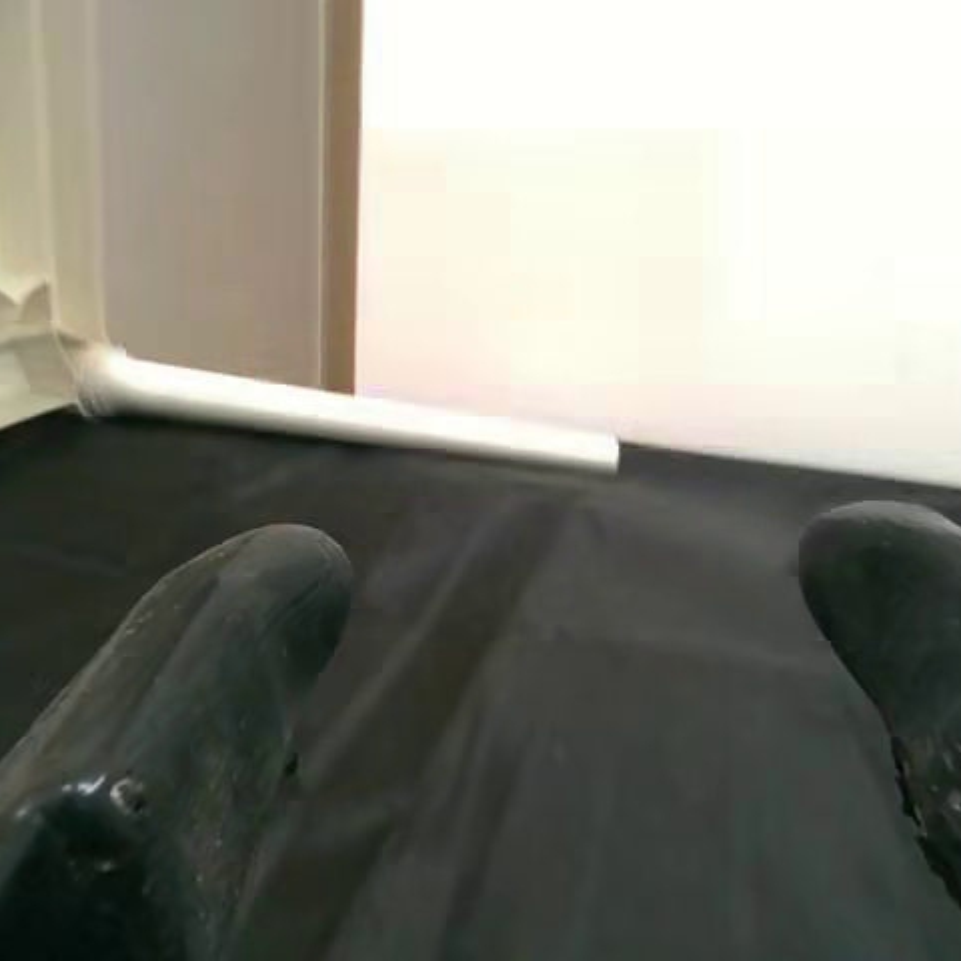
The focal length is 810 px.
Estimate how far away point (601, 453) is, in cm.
54.7
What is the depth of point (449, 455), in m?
0.539
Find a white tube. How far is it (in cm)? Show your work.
Location: (117, 381)
Endpoints: (77, 378), (613, 437)
Apparent size = √((613 − 77)² + (437 − 378)²) = 539 px
True size ≈ 34.6 cm
Depth = focal length × true size ÷ apparent size = 810 × 34.6 ÷ 539 = 52.0 cm
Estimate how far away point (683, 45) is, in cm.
50.6
